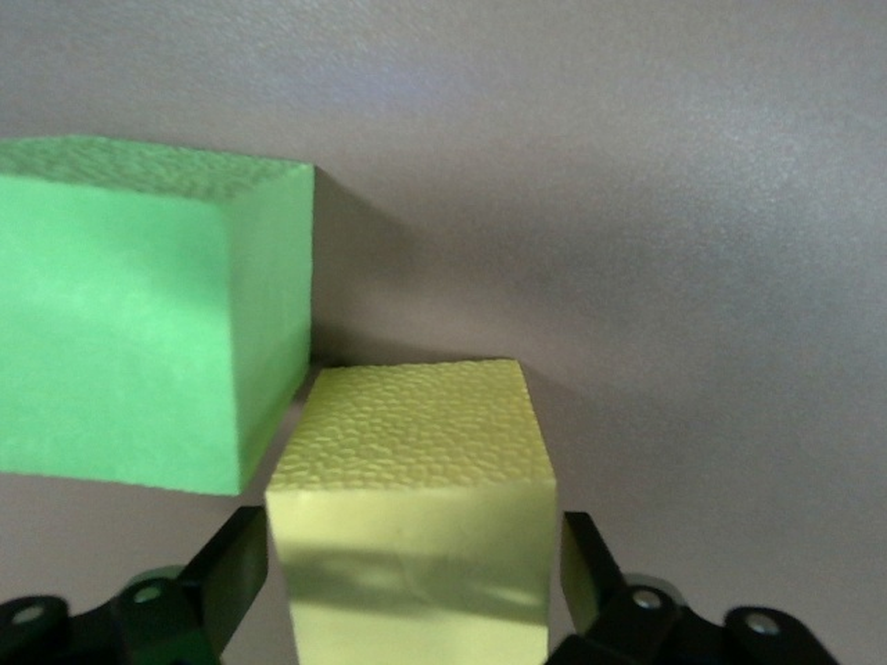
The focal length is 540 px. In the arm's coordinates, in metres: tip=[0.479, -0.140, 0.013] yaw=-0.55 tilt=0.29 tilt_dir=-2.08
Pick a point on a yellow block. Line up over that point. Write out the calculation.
Yellow block: pixel (410, 485)
Spot straight below the gripper: (414, 541)
Gap right in the image ~ 0.003 m
Gap up in the image ~ 0.049 m
Image right, in the arm's axes = (cos(yaw), sin(yaw)) = (cos(-0.55), sin(-0.55)) = (0.853, -0.523)
Image up, in the arm's axes = (-sin(yaw), cos(yaw)) = (0.523, 0.853)
Move = gap right * image right + gap up * image up = 0.003 * (0.853, -0.523) + 0.049 * (0.523, 0.853) = (0.028, 0.040) m
Target = tip + move = (0.479, -0.140) + (0.028, 0.040) = (0.507, -0.100) m
Length of the move = sqrt(0.028**2 + 0.040**2) = 0.049 m
Lined up before moving (within 0.02 m)? 0.049 >= 0.02, so no
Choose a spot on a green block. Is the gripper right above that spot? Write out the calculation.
Green block: pixel (132, 334)
Spot straight below the gripper: (414, 541)
Gap right in the image ~ -0.045 m
Gap up in the image ~ 0.084 m
Image right, in the arm's axes = (cos(yaw), sin(yaw)) = (cos(-0.55), sin(-0.55)) = (0.853, -0.523)
Image up, in the arm's axes = (-sin(yaw), cos(yaw)) = (0.523, 0.853)
Move = gap right * image right + gap up * image up = -0.045 * (0.853, -0.523) + 0.084 * (0.523, 0.853) = (0.006, 0.095) m
Target = tip + move = (0.479, -0.140) + (0.006, 0.095) = (0.485, -0.045) m
Length of the move = sqrt(0.006**2 + 0.095**2) = 0.095 m
Lined up (within 0.02 m)? 0.095 >= 0.02, so no
